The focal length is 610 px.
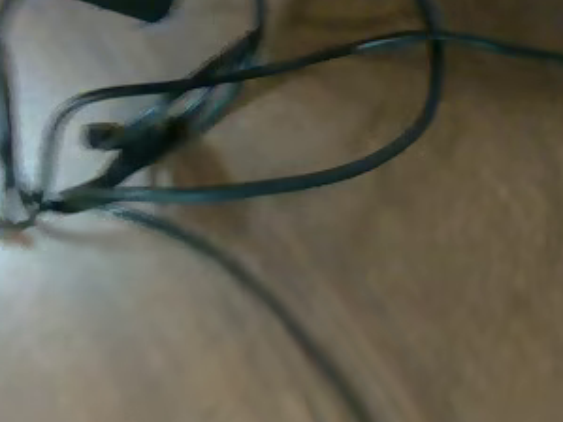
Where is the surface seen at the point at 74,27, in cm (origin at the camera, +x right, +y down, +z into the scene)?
(-8.9, -7.8, 27.1)

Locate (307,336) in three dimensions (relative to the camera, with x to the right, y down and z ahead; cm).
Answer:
(1.0, 4.5, 21.8)

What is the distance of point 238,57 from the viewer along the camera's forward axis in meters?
0.245

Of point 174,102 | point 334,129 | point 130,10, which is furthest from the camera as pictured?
point 174,102

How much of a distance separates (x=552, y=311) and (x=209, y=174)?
13.3 centimetres

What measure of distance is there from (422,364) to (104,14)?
19.4 cm

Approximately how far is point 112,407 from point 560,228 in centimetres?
17.7

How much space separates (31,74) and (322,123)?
13.4 cm

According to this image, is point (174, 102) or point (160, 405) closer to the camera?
point (160, 405)

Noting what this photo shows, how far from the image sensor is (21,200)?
264mm

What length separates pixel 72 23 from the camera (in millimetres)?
271

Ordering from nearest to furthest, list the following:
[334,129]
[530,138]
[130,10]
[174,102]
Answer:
[130,10]
[530,138]
[334,129]
[174,102]

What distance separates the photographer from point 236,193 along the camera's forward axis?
0.772ft

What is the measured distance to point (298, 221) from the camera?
226 mm

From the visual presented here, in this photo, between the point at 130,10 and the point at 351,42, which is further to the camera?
the point at 351,42

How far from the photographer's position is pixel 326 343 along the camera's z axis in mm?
215

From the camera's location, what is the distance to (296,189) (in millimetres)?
229

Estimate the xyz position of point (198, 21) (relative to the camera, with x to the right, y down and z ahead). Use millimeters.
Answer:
(-33, -76, 253)

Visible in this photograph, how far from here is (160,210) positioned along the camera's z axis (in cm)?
24.4

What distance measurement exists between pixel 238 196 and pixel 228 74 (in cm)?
4.9

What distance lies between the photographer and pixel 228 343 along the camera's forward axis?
0.741ft

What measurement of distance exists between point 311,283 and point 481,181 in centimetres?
6.9
